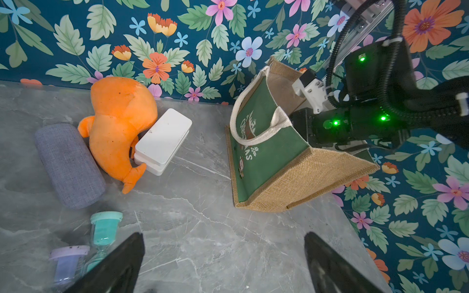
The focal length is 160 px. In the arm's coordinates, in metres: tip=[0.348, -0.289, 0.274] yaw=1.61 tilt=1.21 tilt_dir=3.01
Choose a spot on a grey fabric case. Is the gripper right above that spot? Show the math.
Grey fabric case: at (72, 169)
Going straight down, the gripper lands at: (159, 276)
Error right in the picture ≈ -0.175 m
Error up in the picture ≈ 0.124 m
Picture right, in the arm's axes = (cos(yaw), sin(yaw)) = (cos(1.61), sin(1.61)) = (-0.039, 0.999)
Picture up, in the arm's axes = (-sin(yaw), cos(yaw)) = (-0.999, -0.039)
Move = error right × picture right + error up × picture up = -0.175 × (-0.039, 0.999) + 0.124 × (-0.999, -0.039) = (-0.117, -0.180) m
Goal = tip + move = (0.348, -0.289) + (-0.117, -0.180) = (0.231, -0.469) m
Length of the move = √((-0.117)² + (-0.180)²) = 0.215 m
Lined up (within 0.02 m)? 0.215 ≥ 0.02, so no
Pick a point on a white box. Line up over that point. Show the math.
White box: at (157, 148)
Going straight down, the gripper lands at: (159, 276)
Error right in the picture ≈ -0.064 m
Error up in the picture ≈ 0.192 m
Picture right, in the arm's axes = (cos(yaw), sin(yaw)) = (cos(1.61), sin(1.61)) = (-0.039, 0.999)
Picture up, in the arm's axes = (-sin(yaw), cos(yaw)) = (-0.999, -0.039)
Move = error right × picture right + error up × picture up = -0.064 × (-0.039, 0.999) + 0.192 × (-0.999, -0.039) = (-0.189, -0.071) m
Goal = tip + move = (0.348, -0.289) + (-0.189, -0.071) = (0.159, -0.360) m
Length of the move = √((-0.189)² + (-0.071)²) = 0.202 m
Lined up to begin with (within 0.02 m)? 0.202 ≥ 0.02, so no
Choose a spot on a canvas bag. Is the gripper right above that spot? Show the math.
Canvas bag: at (284, 172)
Going straight down, the gripper lands at: (159, 276)
Error right in the picture ≈ 0.151 m
Error up in the picture ≈ 0.132 m
Picture right, in the arm's axes = (cos(yaw), sin(yaw)) = (cos(1.61), sin(1.61)) = (-0.039, 0.999)
Picture up, in the arm's axes = (-sin(yaw), cos(yaw)) = (-0.999, -0.039)
Move = error right × picture right + error up × picture up = 0.151 × (-0.039, 0.999) + 0.132 × (-0.999, -0.039) = (-0.138, 0.146) m
Goal = tip + move = (0.348, -0.289) + (-0.138, 0.146) = (0.210, -0.143) m
Length of the move = √((-0.138)² + 0.146²) = 0.201 m
Lined up (within 0.02 m)? 0.201 ≥ 0.02, so no
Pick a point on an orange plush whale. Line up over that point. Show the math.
Orange plush whale: at (122, 101)
Going straight down, the gripper lands at: (159, 276)
Error right in the picture ≈ -0.145 m
Error up in the picture ≈ 0.243 m
Picture right, in the arm's axes = (cos(yaw), sin(yaw)) = (cos(1.61), sin(1.61)) = (-0.039, 0.999)
Picture up, in the arm's axes = (-sin(yaw), cos(yaw)) = (-0.999, -0.039)
Move = error right × picture right + error up × picture up = -0.145 × (-0.039, 0.999) + 0.243 × (-0.999, -0.039) = (-0.237, -0.154) m
Goal = tip + move = (0.348, -0.289) + (-0.237, -0.154) = (0.111, -0.443) m
Length of the move = √((-0.237)² + (-0.154)²) = 0.283 m
Lined up to begin with (within 0.02 m)? 0.283 ≥ 0.02, so no
